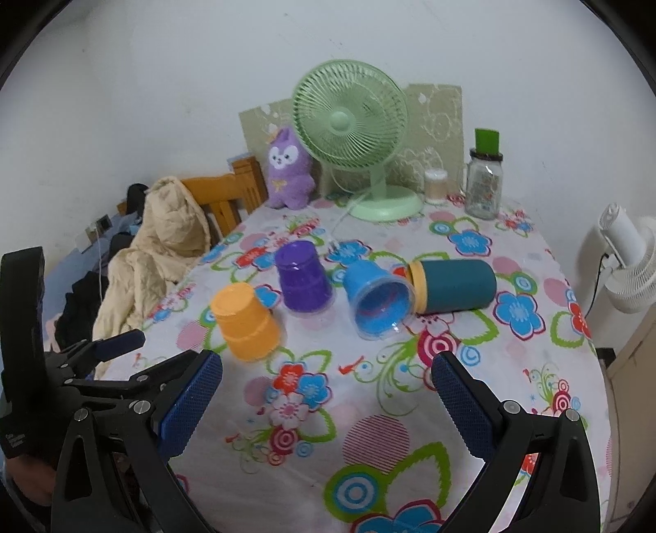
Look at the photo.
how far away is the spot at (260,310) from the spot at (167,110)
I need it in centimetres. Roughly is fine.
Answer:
The distance is about 86 cm.
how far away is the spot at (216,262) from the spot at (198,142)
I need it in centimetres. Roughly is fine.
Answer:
The distance is about 50 cm.
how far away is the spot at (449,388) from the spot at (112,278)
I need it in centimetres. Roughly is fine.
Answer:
The distance is about 71 cm.
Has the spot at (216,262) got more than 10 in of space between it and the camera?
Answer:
Yes.
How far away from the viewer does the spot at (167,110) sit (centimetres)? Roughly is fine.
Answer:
It's 60 cm away.
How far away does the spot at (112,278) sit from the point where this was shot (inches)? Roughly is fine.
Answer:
19 in or so.
